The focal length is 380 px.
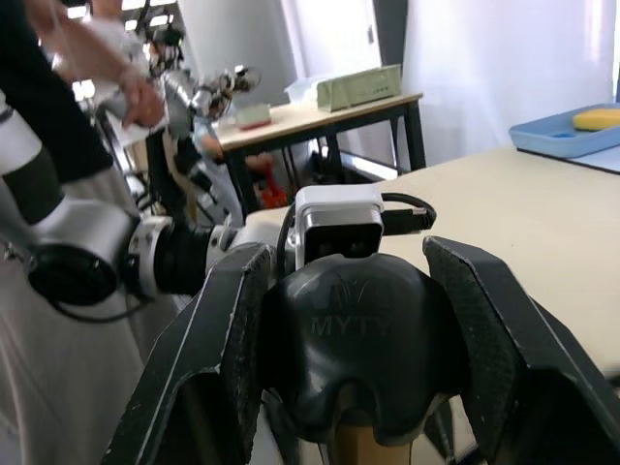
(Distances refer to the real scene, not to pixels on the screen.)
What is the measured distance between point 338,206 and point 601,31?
1034 millimetres

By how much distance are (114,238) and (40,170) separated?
7.2 centimetres

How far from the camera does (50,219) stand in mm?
293

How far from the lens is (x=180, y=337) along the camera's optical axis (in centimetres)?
6.3

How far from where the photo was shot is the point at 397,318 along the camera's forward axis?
74 millimetres

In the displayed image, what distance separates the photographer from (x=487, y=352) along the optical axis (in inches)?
2.57

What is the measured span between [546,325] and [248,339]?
0.052 meters

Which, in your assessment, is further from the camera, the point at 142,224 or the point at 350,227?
the point at 142,224

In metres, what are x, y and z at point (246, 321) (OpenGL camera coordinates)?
(-0.012, -0.018, -0.073)

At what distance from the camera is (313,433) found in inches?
2.68

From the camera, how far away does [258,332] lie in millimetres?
81

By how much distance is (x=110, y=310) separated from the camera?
342mm

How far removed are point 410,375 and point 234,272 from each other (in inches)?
1.53

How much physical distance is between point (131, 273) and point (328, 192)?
0.200m

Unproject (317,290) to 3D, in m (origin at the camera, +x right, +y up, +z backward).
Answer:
(0.002, -0.013, -0.080)

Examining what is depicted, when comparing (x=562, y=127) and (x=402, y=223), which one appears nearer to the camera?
(x=402, y=223)

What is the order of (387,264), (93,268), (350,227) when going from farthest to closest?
(93,268)
(350,227)
(387,264)

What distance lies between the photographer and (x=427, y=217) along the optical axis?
20.9cm

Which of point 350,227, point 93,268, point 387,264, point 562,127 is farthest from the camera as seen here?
point 562,127

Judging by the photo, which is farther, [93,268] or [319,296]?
[93,268]

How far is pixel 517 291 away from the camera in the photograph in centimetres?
6.6

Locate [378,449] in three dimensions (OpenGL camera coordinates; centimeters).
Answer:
(1.4, -4.5, -7.7)

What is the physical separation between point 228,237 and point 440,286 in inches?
9.61
